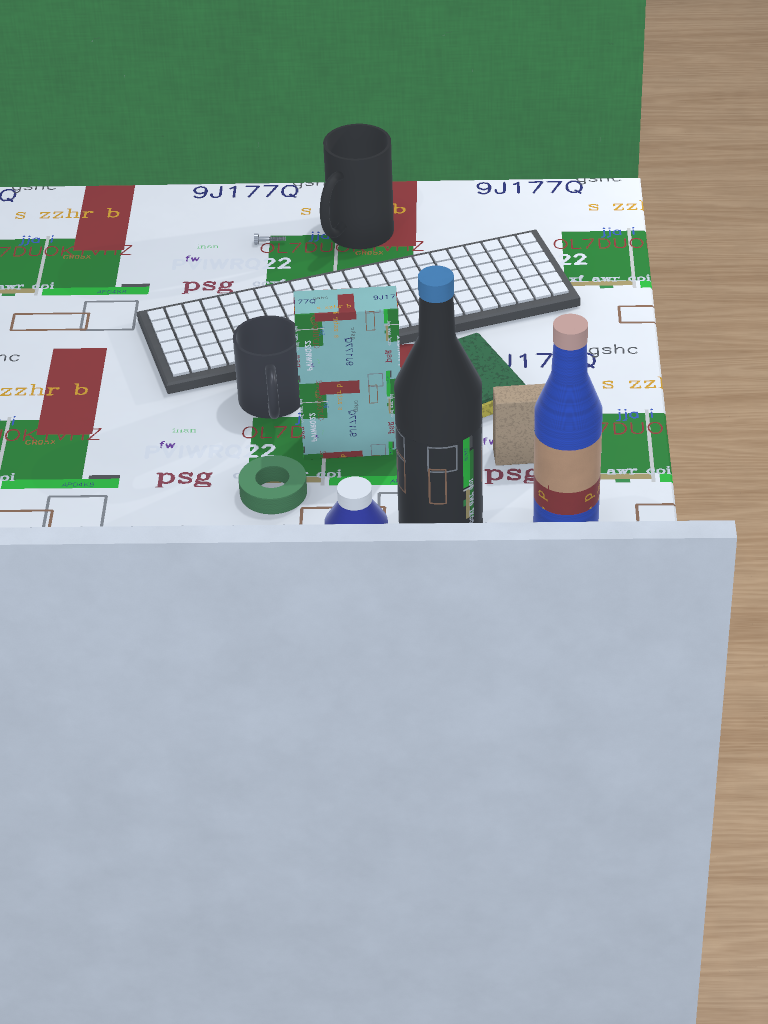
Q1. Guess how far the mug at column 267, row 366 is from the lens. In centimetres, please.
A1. The depth of the mug at column 267, row 366 is 235 cm.

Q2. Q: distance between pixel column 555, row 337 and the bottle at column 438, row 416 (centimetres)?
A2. Measured point to point, pixel column 555, row 337 and the bottle at column 438, row 416 are 12 cm apart.

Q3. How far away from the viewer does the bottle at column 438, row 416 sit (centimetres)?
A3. The bottle at column 438, row 416 sits 210 cm from the camera.

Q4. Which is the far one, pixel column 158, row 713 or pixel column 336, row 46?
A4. Seen from the camera, of pixel column 158, row 713 and pixel column 336, row 46 the further one is pixel column 336, row 46.

